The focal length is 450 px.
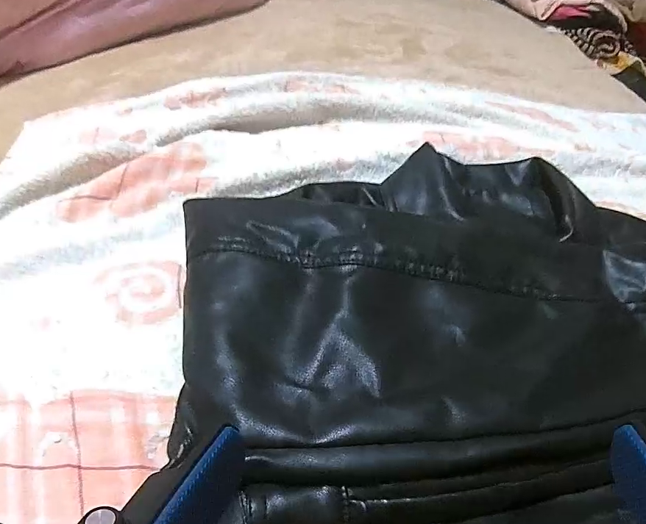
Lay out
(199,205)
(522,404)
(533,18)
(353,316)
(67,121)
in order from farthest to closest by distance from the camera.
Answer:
(533,18)
(67,121)
(199,205)
(353,316)
(522,404)

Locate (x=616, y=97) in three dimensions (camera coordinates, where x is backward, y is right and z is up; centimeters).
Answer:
(-73.3, 56.9, 35.4)

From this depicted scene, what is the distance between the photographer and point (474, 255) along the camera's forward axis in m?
0.26

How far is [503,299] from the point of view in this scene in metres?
0.24

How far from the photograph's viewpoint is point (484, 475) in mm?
175

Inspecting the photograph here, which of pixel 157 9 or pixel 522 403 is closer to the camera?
pixel 522 403

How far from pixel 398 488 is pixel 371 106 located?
403 mm

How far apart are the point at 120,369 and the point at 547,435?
0.23 metres

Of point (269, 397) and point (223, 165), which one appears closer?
point (269, 397)

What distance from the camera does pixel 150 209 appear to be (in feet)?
1.11

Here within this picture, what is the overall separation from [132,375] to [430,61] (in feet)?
2.24

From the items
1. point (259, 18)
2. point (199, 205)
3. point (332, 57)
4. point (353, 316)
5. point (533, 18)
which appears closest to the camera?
point (353, 316)

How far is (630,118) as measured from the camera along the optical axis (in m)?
0.62

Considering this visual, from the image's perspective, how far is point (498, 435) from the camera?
17.7 centimetres

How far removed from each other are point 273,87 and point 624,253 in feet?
1.34

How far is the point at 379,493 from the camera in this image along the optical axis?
171 millimetres

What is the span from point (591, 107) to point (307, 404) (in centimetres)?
73.1

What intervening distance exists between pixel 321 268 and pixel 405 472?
0.12 metres

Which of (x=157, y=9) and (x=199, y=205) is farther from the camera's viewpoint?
(x=157, y=9)

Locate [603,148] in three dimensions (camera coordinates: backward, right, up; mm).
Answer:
(-494, 354, 158)

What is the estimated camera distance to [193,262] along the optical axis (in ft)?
0.84

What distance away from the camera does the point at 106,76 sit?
601mm

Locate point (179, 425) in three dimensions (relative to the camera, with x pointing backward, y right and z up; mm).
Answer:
(-191, -68, -72)
